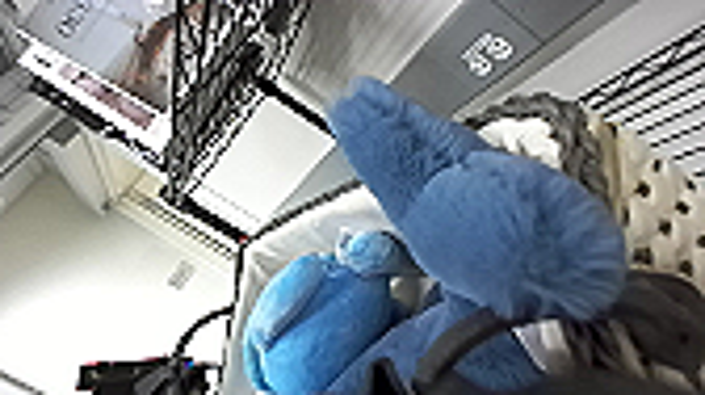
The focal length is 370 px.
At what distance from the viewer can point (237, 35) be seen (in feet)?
1.467

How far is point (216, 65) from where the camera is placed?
44.0 centimetres

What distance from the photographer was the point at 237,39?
0.452 m

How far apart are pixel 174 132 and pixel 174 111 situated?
44 mm

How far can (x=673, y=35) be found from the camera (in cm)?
47.0

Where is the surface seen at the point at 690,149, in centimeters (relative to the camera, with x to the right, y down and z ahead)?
(41.7, -6.2, 43.5)

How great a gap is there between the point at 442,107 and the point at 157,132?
0.466 meters

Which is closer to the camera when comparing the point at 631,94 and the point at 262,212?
the point at 631,94

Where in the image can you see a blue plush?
(493, 212)

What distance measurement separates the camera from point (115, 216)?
269.0 cm

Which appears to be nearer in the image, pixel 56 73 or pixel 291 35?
pixel 56 73

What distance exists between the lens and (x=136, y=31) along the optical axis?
46.6cm

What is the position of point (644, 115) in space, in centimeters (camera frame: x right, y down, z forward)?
(41.2, -11.6, 49.6)

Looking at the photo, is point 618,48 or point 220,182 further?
point 220,182

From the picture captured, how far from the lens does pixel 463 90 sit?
0.609 metres

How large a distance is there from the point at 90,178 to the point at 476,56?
2523 millimetres

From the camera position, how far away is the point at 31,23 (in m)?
0.487

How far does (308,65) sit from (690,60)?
62.2 cm
